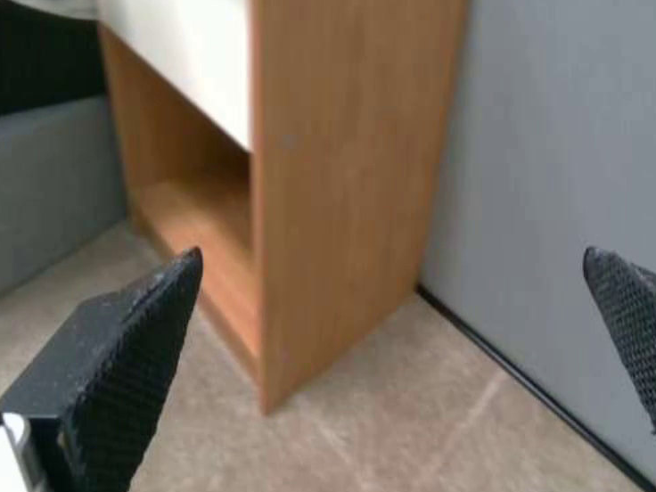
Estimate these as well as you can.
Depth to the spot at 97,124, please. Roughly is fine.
Roughly 694mm

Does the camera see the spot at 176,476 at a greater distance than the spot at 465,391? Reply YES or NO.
NO

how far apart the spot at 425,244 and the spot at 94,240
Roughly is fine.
Roughly 575mm

